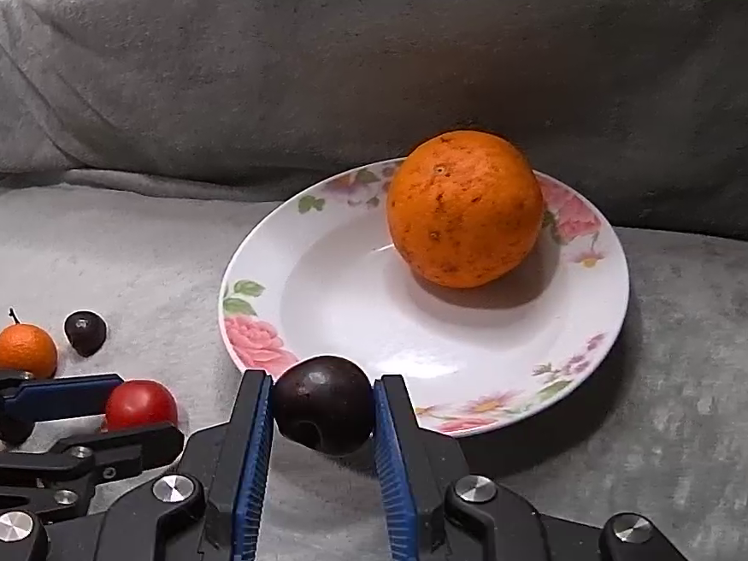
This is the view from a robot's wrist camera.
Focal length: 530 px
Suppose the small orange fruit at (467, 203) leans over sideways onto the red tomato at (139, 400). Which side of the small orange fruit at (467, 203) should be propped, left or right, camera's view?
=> left
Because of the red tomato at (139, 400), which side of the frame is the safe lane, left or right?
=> right
